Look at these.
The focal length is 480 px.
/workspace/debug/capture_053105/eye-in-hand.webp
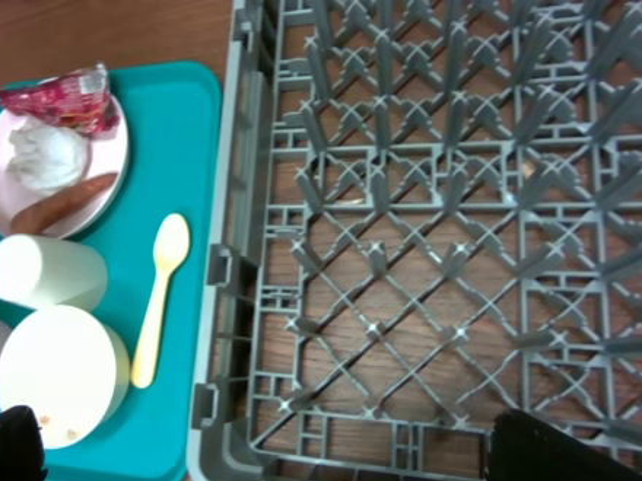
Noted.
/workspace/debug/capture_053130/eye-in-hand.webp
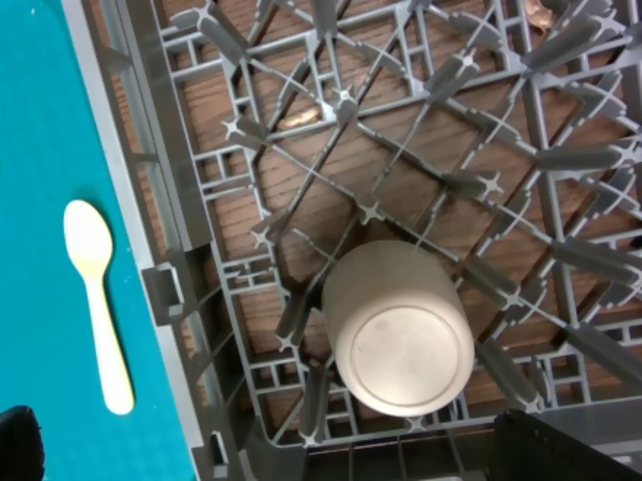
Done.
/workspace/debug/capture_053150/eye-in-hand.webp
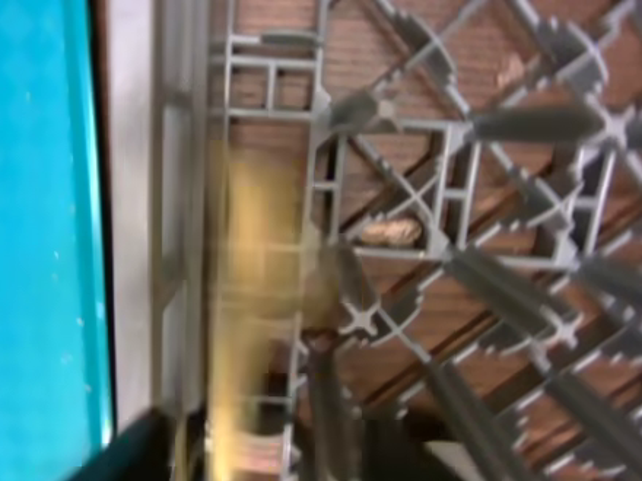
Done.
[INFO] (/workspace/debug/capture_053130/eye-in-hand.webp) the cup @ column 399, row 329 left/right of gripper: right
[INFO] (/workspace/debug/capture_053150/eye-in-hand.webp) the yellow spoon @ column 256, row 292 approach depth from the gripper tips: 11.0 centimeters
